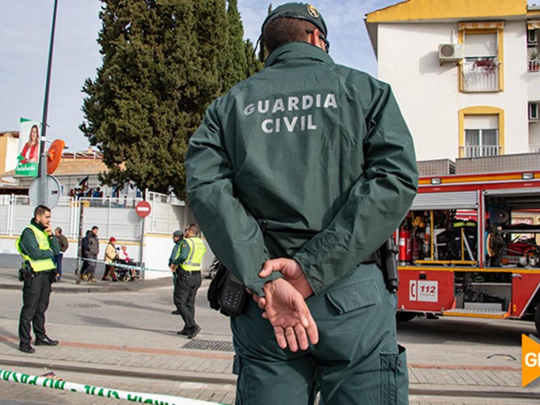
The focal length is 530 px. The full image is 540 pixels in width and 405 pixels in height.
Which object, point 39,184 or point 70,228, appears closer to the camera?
point 39,184

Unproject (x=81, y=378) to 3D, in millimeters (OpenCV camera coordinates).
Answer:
(-2095, 1958, 5900)

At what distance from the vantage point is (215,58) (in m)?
24.2

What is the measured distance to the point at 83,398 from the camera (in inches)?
203

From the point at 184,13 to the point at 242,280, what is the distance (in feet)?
77.1

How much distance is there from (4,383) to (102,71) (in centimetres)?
2018

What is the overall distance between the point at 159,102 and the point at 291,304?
22802mm

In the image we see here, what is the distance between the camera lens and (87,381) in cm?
574

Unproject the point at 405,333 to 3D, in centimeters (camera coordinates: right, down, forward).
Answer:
(252, 242, 983)

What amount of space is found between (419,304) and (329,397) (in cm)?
787

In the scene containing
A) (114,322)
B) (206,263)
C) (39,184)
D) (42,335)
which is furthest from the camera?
(206,263)

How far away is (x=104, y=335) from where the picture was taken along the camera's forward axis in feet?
27.0

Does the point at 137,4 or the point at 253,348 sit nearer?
the point at 253,348

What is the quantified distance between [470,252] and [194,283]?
4752 mm

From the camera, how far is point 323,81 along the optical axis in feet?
6.18

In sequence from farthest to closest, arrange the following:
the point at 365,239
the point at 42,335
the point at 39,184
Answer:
the point at 39,184 → the point at 42,335 → the point at 365,239

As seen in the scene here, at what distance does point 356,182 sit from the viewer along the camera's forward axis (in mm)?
1786

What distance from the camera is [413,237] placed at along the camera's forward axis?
9.62 m

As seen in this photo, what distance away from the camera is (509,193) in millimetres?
8872

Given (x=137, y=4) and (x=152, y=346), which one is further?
(x=137, y=4)

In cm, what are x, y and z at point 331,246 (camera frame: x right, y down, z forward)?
(19, 14, 167)

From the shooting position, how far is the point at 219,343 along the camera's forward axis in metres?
8.00

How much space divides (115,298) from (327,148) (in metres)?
14.1
